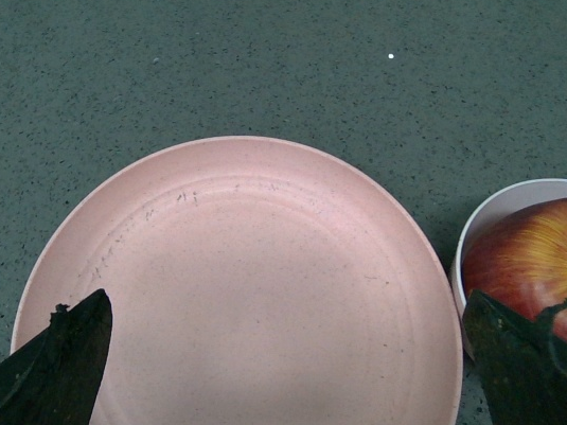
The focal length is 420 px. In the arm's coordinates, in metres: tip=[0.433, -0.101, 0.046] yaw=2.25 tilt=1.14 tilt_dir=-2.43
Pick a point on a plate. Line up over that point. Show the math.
Plate: pixel (285, 342)
Where the gripper would land: (276, 419)
Offset right in the image: about 0.007 m
Offset up in the image: about 0.037 m
Image right, in the arm's axes = (cos(yaw), sin(yaw)) = (cos(2.25), sin(2.25)) = (-0.628, 0.778)
Image up, in the arm's axes = (-sin(yaw), cos(yaw)) = (-0.778, -0.628)
Move = offset right * image right + offset up * image up = 0.007 * (-0.628, 0.778) + 0.037 * (-0.778, -0.628) = (-0.033, -0.018) m
Goal = tip + move = (0.433, -0.101) + (-0.033, -0.018) = (0.400, -0.119) m
Distance to move = sqrt((-0.033)^2 + (-0.018)^2) = 0.038 m
Lined up before the move (within 0.02 m)? 0.038 >= 0.02, so no
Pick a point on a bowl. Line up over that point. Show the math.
Bowl: pixel (518, 195)
Where the gripper would land: (276, 419)
Offset right in the image: about 0.134 m
Offset up in the image: about 0.102 m
Image right, in the arm's axes = (cos(yaw), sin(yaw)) = (cos(2.25), sin(2.25)) = (-0.628, 0.778)
Image up, in the arm's axes = (-sin(yaw), cos(yaw)) = (-0.778, -0.628)
Move = offset right * image right + offset up * image up = 0.134 * (-0.628, 0.778) + 0.102 * (-0.778, -0.628) = (-0.164, 0.040) m
Goal = tip + move = (0.433, -0.101) + (-0.164, 0.040) = (0.269, -0.061) m
Distance to move = sqrt((-0.164)^2 + 0.040^2) = 0.169 m
Lined up before the move (within 0.02 m)? 0.169 >= 0.02, so no
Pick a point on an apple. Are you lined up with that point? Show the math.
Apple: pixel (526, 261)
Where the gripper would land: (276, 419)
Offset right in the image: about 0.106 m
Offset up in the image: about 0.048 m
Image right, in the arm's axes = (cos(yaw), sin(yaw)) = (cos(2.25), sin(2.25)) = (-0.628, 0.778)
Image up, in the arm's axes = (-sin(yaw), cos(yaw)) = (-0.778, -0.628)
Move = offset right * image right + offset up * image up = 0.106 * (-0.628, 0.778) + 0.048 * (-0.778, -0.628) = (-0.104, 0.052) m
Goal = tip + move = (0.433, -0.101) + (-0.104, 0.052) = (0.329, -0.049) m
Distance to move = sqrt((-0.104)^2 + 0.052^2) = 0.116 m
Lined up (within 0.02 m)? 0.116 >= 0.02, so no
